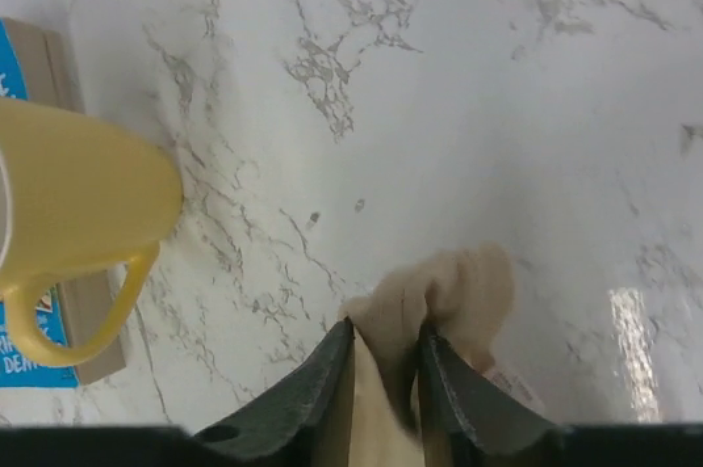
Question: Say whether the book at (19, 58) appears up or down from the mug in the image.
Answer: Up

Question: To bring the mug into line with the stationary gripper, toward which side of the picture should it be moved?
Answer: Right

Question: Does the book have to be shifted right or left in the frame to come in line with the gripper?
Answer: Right

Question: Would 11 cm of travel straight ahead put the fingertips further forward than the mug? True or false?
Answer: True

